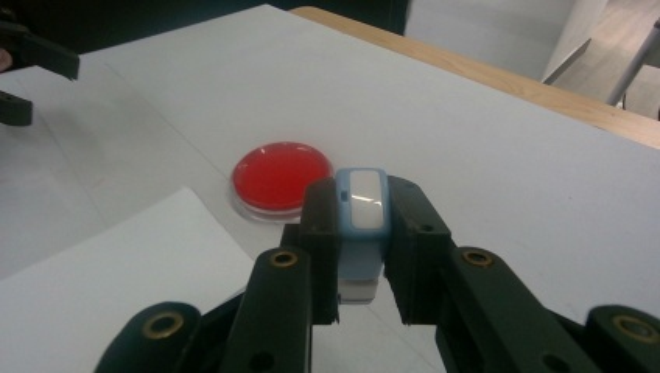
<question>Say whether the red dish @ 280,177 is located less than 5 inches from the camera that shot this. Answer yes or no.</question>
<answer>no</answer>
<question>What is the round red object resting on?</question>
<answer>It is resting on a white tabletop.</answer>
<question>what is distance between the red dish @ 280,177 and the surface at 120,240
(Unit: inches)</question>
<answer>4.8 inches</answer>
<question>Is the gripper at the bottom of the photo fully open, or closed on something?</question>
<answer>It is closed on a small object held between its fingers.</answer>
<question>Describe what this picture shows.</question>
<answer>A black gripper holds a small light blue and white object above a white table, with a round red object and a sheet of white paper nearby.</answer>
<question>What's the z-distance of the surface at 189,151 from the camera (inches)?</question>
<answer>12.1 inches</answer>
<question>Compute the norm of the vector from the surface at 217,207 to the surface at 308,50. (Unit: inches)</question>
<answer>11.5 inches</answer>
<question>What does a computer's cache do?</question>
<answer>It keeps frequently used data close at hand so it can be reached more quickly.</answer>
